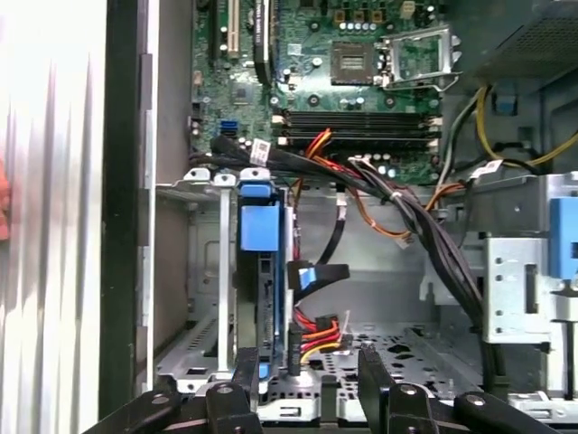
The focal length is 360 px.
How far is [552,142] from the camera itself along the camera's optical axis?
1.123 ft

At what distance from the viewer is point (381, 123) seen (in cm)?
34.4

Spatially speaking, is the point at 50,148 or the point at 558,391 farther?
the point at 50,148

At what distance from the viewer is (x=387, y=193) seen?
0.28 metres

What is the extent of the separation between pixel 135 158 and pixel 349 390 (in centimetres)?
18.0

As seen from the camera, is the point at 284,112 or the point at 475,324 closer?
the point at 475,324

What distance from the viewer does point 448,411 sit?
10.7cm

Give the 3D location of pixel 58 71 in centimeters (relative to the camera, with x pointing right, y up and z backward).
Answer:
(-23.8, 15.5, -36.8)

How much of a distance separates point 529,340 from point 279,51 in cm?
30.2

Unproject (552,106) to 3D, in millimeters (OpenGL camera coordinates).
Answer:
(259, 112, -347)

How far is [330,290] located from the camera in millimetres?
364

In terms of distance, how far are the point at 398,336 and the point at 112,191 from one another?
0.29m

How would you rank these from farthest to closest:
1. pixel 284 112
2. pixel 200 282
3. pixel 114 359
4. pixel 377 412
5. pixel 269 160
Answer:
pixel 200 282 → pixel 284 112 → pixel 269 160 → pixel 114 359 → pixel 377 412

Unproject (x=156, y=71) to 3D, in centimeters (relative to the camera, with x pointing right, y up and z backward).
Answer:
(-7.4, 8.4, -20.1)

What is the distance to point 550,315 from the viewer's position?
20.4 cm

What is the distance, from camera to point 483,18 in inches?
11.29

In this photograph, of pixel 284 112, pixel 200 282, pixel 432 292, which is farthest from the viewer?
pixel 200 282

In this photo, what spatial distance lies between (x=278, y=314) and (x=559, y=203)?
0.17 metres

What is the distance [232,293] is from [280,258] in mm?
36

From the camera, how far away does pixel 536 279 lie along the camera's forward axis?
20.5 centimetres

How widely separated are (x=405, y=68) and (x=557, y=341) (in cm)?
26.4

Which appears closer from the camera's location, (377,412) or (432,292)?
(377,412)

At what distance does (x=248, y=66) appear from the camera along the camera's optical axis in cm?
34.9
